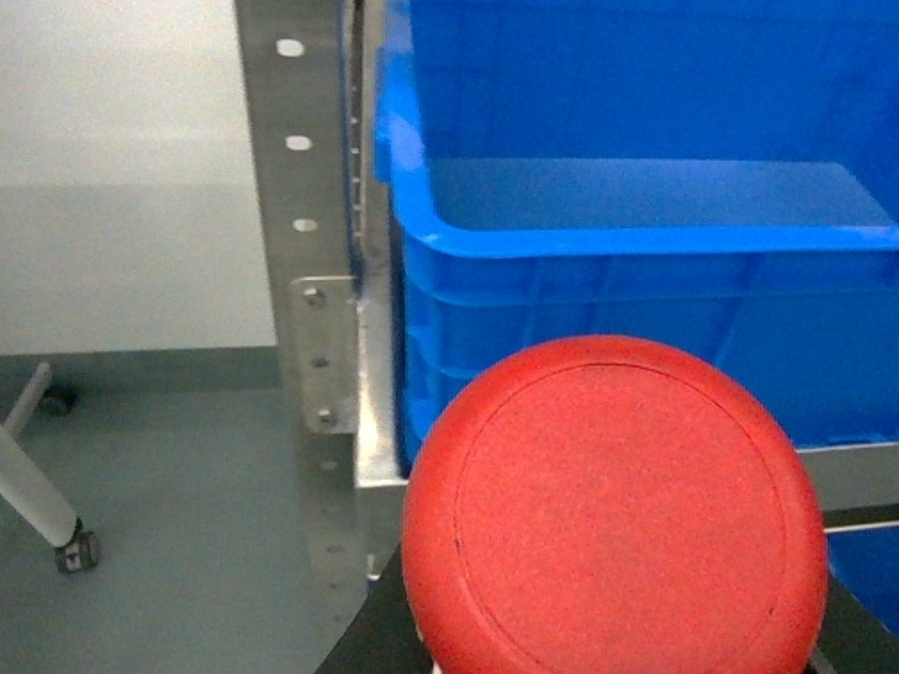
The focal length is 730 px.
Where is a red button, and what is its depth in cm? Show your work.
Pixel: (612, 534)
Opposite edges: (404, 529), (823, 529)
Size in the image = 823 − 404 = 419 px
Physical size ≈ 3.7 cm
Depth = focal length × physical size ÷ size in the image = 730 × 3.7 ÷ 419 = 6.4 cm
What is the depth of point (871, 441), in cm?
41.9
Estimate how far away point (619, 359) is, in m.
0.070
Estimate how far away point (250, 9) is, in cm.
34.6
